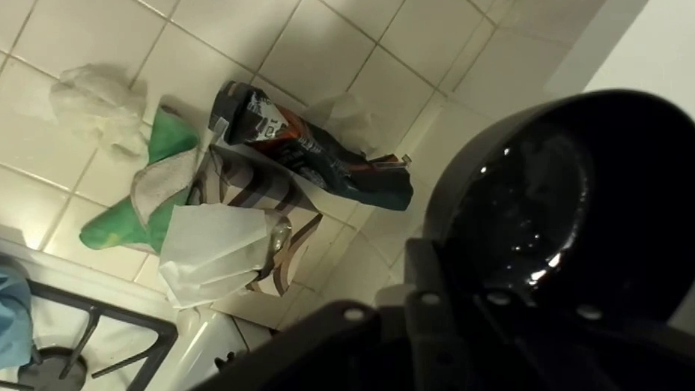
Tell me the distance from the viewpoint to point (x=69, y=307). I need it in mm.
686 mm.

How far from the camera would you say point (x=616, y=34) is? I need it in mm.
219 mm.

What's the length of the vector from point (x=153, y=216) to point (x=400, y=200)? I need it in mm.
294 mm.

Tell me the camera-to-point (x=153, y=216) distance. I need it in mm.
648 mm.

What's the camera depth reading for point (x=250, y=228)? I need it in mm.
563 mm.

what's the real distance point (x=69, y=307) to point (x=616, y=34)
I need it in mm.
686 mm.

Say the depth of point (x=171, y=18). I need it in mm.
598 mm.

